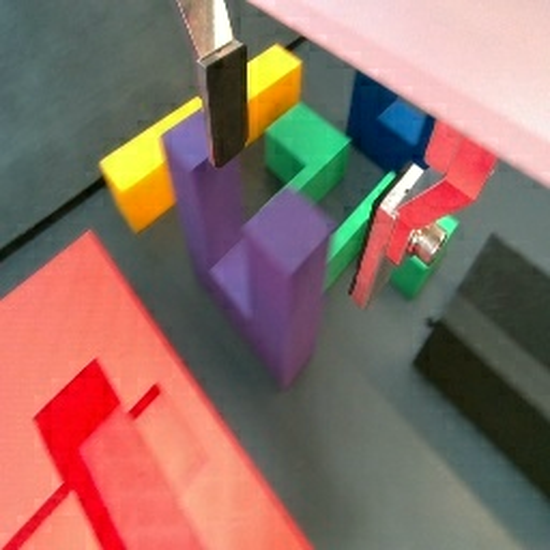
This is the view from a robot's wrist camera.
[request] Of the two, pixel (x=514, y=213) and pixel (x=203, y=132), which is closest to the camera?
[reply] pixel (x=203, y=132)
[request] Of the two, pixel (x=518, y=235) and pixel (x=194, y=117), which is closest to the camera?
[reply] pixel (x=194, y=117)
[request] distance from camera to pixel (x=52, y=18)? Give it in cm.
[reply] around 27.6 cm
[request] what depth is pixel (x=364, y=160) at
Give it in cm.
[reply] around 32.2 cm
[request] Camera-to-pixel (x=366, y=196) range? Give it in cm.
[reply] around 30.1 cm
[request] Between pixel (x=52, y=18) and pixel (x=366, y=196), what's the distance? Give it in cm.
[reply] around 28.8 cm
[request] In three-dimensional space, how far apart are pixel (x=514, y=213) and pixel (x=364, y=160)? Give it in cm.
[reply] around 13.4 cm
